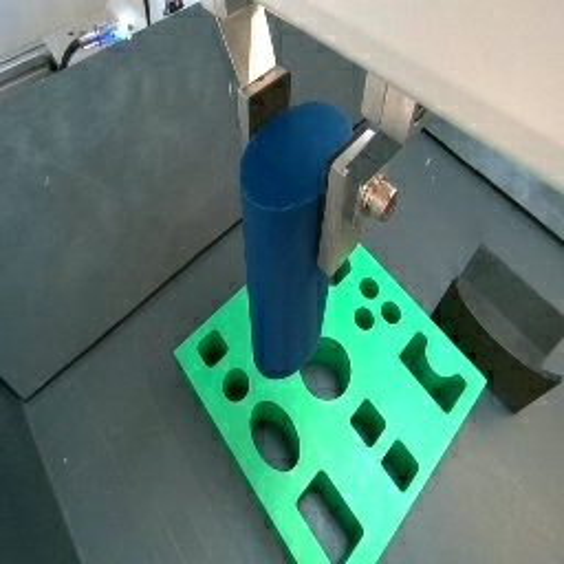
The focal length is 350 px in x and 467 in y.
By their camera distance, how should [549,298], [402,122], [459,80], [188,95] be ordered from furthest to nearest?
[549,298], [188,95], [402,122], [459,80]

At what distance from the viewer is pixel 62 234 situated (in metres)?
0.356

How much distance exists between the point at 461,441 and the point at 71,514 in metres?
0.404

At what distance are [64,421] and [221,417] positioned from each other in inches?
7.16

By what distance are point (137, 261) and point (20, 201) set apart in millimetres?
123

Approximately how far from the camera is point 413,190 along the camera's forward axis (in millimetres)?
530

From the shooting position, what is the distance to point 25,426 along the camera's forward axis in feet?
1.180

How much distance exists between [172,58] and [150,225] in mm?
146

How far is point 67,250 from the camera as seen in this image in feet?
1.189

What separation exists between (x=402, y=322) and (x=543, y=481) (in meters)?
0.188

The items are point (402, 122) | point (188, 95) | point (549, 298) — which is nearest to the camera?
point (402, 122)

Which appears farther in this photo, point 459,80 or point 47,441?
point 47,441

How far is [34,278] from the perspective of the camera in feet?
1.146

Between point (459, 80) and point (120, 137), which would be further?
point (120, 137)

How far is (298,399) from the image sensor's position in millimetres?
336

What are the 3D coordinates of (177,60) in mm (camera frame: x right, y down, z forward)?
(-112, -193, 393)

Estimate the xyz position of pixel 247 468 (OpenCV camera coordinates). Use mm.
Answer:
(-25, 123, 308)

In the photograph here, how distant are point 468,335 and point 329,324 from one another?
0.160 metres

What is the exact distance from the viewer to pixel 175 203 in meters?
0.428

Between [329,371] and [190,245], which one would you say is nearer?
[329,371]

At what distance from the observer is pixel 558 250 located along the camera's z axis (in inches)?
19.19

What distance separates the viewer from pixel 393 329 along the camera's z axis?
37.0cm

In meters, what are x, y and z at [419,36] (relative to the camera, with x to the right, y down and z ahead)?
(0.027, -0.035, 0.065)
